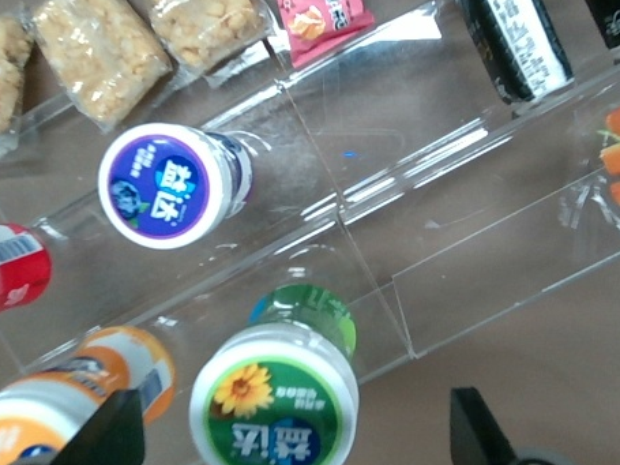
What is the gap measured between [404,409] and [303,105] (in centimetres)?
24.4

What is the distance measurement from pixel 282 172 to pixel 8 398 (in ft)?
0.80

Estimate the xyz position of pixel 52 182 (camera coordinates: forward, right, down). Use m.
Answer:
(0.410, -0.198, -0.039)

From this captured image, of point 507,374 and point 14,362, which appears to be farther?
point 14,362

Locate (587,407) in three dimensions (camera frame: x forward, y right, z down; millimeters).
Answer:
(393, 212, 133)

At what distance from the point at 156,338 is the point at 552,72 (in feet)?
0.73

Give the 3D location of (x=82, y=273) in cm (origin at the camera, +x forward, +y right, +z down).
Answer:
(41.7, -17.7, 3.2)

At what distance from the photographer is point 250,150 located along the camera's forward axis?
15.33 inches

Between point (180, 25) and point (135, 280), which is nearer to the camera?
point (180, 25)

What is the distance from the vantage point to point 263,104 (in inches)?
15.09

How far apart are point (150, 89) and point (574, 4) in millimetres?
305

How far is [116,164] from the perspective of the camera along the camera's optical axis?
0.23m

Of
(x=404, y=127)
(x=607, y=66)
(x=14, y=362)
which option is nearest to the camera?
(x=607, y=66)

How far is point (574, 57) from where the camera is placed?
1.139 ft

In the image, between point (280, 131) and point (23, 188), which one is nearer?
point (280, 131)

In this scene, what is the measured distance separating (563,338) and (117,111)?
35.9 cm

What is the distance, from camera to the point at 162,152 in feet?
0.74

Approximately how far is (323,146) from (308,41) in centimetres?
8.5

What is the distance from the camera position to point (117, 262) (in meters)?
0.41

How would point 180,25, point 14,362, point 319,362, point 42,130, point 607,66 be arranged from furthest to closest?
point 14,362
point 42,130
point 180,25
point 607,66
point 319,362

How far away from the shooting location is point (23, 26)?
389mm

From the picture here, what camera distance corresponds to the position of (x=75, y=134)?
403 millimetres

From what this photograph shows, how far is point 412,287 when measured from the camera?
393 millimetres
